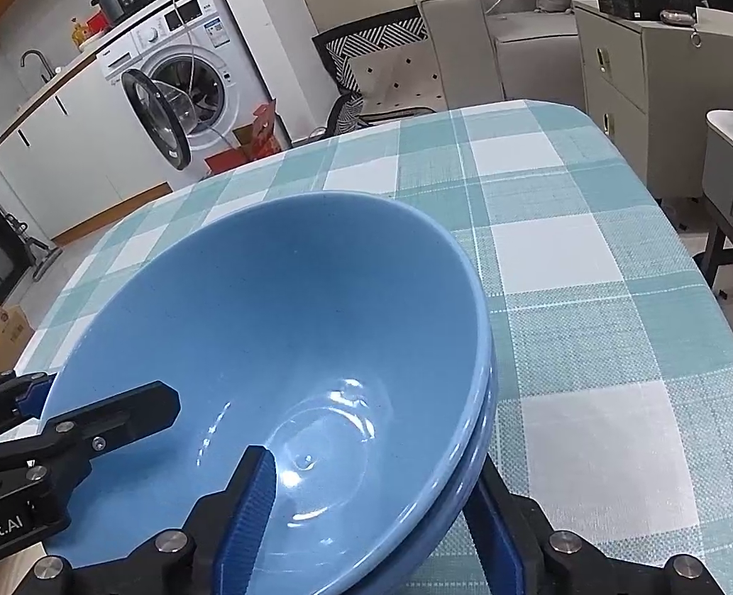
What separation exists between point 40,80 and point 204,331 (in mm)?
2951

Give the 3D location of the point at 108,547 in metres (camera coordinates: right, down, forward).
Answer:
(-0.087, 0.080, 0.108)

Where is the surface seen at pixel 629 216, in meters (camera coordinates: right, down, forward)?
(0.185, -0.063, 0.265)

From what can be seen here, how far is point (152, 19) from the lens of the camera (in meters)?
1.27

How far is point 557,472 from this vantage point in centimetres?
16.4

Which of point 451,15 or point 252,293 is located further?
point 451,15

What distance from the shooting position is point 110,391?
157mm

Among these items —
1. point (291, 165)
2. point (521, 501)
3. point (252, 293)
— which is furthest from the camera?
point (291, 165)

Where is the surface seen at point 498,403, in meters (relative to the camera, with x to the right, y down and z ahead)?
(0.064, 0.050, 0.199)

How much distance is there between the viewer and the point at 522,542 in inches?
2.78

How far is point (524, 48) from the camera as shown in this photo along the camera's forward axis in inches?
42.82

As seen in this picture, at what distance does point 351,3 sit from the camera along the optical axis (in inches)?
66.31

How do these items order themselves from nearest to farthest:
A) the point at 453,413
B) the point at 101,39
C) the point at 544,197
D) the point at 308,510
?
the point at 453,413, the point at 308,510, the point at 544,197, the point at 101,39

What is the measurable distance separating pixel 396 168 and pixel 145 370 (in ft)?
1.02

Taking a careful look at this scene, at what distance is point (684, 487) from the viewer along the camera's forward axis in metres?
0.14

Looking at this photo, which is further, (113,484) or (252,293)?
(252,293)

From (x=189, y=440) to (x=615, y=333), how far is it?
0.22m

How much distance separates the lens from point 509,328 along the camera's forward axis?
0.23m

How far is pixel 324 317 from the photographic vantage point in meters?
0.19

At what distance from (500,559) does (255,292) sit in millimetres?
154

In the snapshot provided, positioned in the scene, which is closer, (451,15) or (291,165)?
(291,165)

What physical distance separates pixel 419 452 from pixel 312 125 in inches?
67.00

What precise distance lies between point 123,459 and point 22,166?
2677 mm
